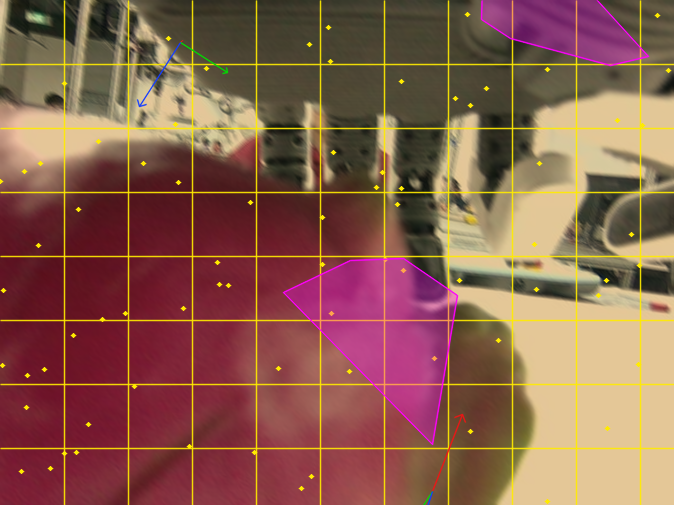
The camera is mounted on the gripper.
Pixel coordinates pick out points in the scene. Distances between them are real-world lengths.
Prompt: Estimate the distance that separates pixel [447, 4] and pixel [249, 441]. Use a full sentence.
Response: The 3D distance between pixel [447, 4] and pixel [249, 441] comes to 83 mm.

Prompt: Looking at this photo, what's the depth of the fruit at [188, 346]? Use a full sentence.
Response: The estimated depth of the fruit at [188, 346] from the camera is 93 mm.

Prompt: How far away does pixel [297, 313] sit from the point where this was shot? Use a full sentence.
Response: The distance between the lens and pixel [297, 313] is 101 mm.

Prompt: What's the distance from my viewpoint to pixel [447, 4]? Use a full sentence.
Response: Along the camera's viewing axis, pixel [447, 4] is 75 mm out.

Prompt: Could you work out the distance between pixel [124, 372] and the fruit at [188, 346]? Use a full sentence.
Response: From pixel [124, 372] to the fruit at [188, 346] it is 11 mm.

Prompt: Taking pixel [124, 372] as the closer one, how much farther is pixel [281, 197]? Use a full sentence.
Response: Relative to pixel [124, 372], pixel [281, 197] is further back by 22 mm.

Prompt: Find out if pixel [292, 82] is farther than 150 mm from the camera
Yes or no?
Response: No

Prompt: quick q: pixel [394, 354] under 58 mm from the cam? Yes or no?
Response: No

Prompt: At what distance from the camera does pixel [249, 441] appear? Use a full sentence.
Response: The estimated depth of pixel [249, 441] from the camera is 102 mm.

